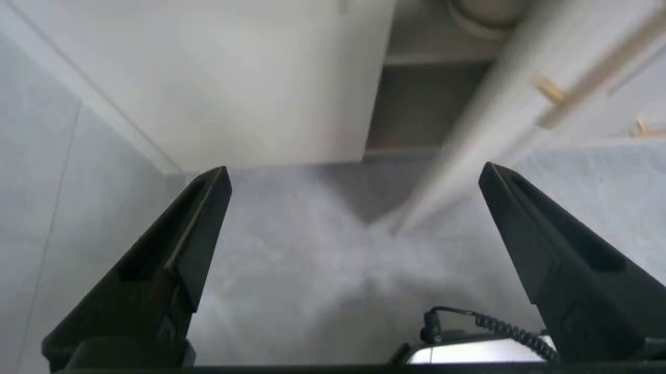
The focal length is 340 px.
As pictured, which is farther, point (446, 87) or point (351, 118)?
point (446, 87)

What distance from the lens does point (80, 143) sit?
18.58 inches

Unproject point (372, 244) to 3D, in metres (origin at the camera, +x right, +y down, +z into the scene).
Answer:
(0.098, 0.117, 0.784)

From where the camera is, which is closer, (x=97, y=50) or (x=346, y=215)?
(x=97, y=50)

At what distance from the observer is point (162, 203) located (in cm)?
69.5

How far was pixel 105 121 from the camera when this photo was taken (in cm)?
51.7

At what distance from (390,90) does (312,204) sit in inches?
12.43

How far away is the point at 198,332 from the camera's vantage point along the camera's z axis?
2.382ft

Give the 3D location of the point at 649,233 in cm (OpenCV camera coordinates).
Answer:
(80.0, 9.6, 82.5)

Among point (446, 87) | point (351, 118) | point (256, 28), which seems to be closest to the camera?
point (256, 28)

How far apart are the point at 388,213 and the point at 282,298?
31.3 centimetres

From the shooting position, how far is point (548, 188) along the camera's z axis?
85.1 cm

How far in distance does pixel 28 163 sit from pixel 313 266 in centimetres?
53.1

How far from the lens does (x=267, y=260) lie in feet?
2.535

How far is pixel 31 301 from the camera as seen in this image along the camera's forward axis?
394 millimetres

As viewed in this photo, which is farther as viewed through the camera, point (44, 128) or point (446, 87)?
point (446, 87)

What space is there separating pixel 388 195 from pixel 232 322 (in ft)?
1.505

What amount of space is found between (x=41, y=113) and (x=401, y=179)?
0.688 m

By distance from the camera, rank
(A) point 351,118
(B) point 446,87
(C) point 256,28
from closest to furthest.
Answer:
(C) point 256,28 < (A) point 351,118 < (B) point 446,87

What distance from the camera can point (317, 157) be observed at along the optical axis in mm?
704

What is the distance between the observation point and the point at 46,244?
0.416 metres

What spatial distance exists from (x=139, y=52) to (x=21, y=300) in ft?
1.039

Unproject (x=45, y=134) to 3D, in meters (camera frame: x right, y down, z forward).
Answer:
(-0.353, -0.075, 0.415)
